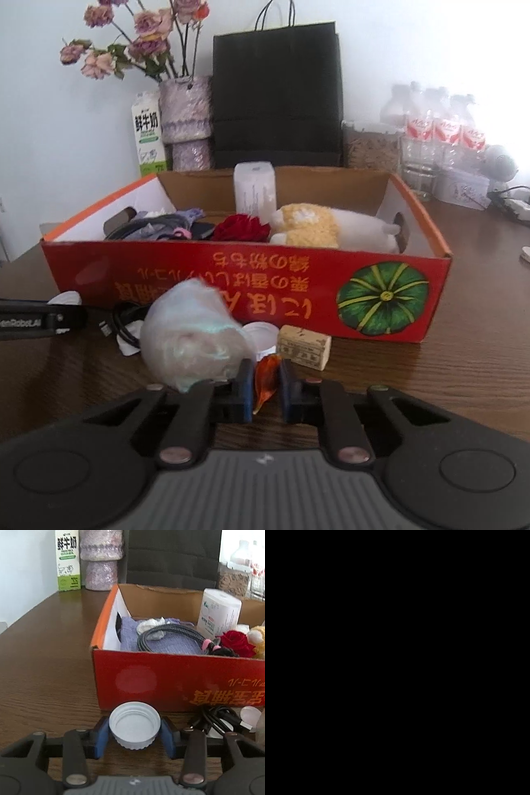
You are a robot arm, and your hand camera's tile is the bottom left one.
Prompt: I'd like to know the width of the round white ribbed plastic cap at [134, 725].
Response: Approximately 0.037 metres.

